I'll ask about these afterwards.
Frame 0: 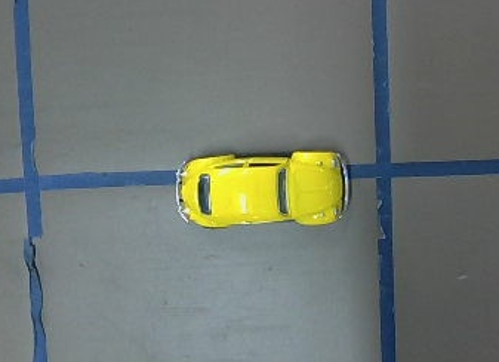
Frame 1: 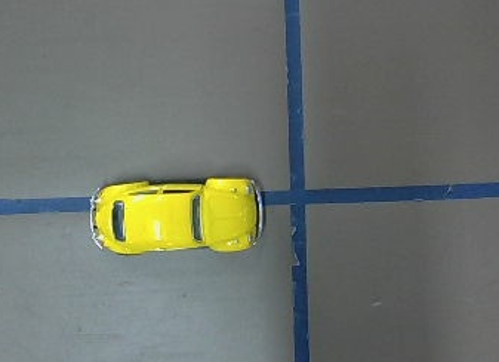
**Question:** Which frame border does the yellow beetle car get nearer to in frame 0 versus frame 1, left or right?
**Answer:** Right

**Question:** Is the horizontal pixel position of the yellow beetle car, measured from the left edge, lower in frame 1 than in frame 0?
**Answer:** Yes

